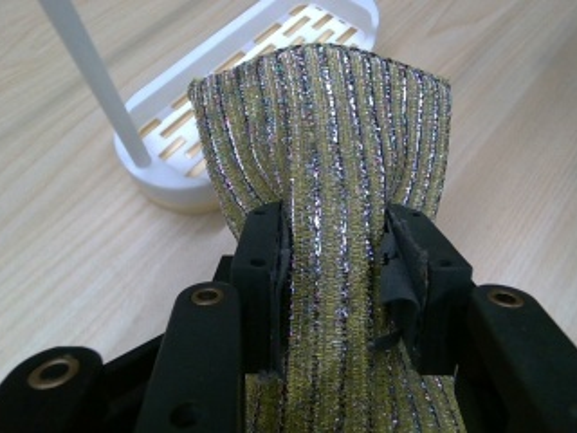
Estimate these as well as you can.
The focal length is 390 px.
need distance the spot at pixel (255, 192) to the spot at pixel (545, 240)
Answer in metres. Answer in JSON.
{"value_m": 0.159}
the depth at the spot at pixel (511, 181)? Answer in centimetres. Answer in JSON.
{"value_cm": 20.5}
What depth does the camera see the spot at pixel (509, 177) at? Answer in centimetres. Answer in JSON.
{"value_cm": 20.6}
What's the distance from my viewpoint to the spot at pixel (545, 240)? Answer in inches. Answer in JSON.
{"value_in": 7.5}
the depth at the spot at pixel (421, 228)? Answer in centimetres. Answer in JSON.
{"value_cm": 8.9}
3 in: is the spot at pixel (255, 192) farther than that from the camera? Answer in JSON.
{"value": true}
